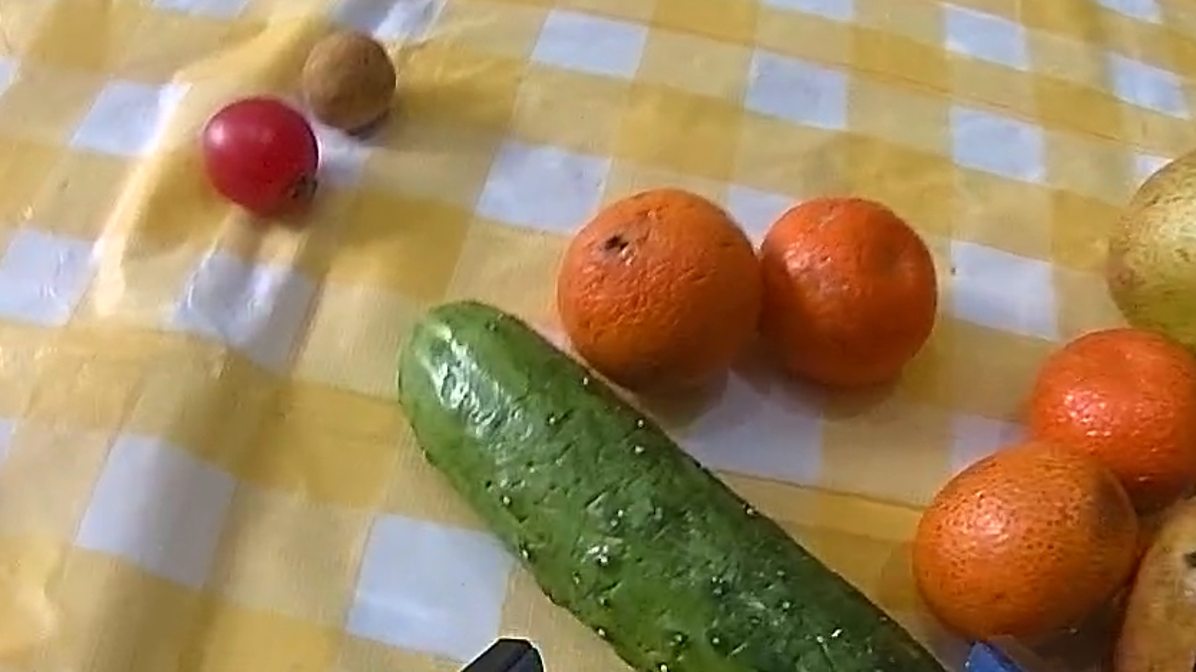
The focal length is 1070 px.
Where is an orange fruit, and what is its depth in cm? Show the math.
Position in the image: (848, 267)
Endpoints: (848, 198), (848, 387)
Size in pixels = 387 - 198 = 189 px
Actual size ≈ 4.2 cm
Depth = focal length · actual size / size in pixels = 1070 · 4.2 / 189 = 23.8 cm
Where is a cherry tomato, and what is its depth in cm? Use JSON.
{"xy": [258, 144], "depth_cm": 23.3}
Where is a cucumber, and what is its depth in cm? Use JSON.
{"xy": [785, 661], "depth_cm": 18.2}
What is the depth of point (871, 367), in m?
0.24
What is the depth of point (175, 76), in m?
0.26
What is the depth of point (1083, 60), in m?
0.35
